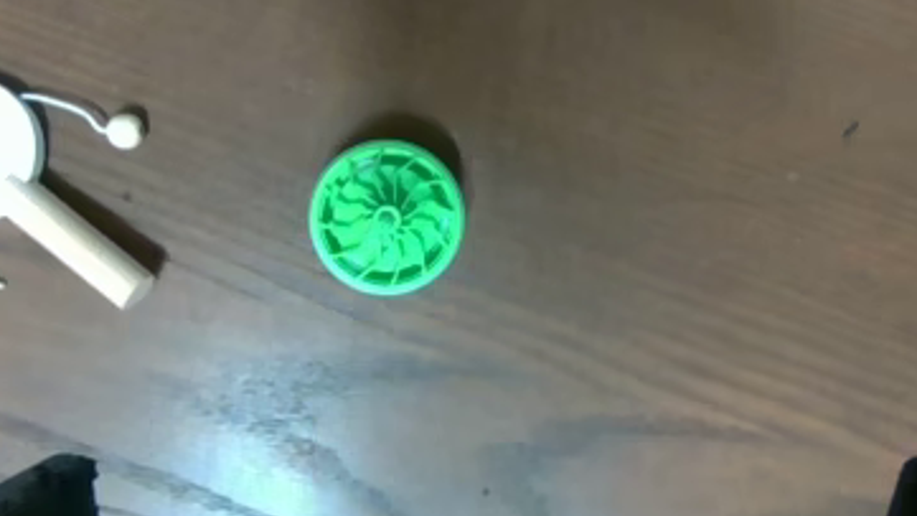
Input: If the robot clears objects from right to left in the image, which does it pick first, the green round toy located at (x=387, y=199) or the wooden handle located at (x=36, y=209)?
Output: The green round toy.
Input: If the wrist camera were aimed at the green round toy located at (x=387, y=199), which way should it pan to aim at the wooden handle located at (x=36, y=209), left or right?
Output: Left.
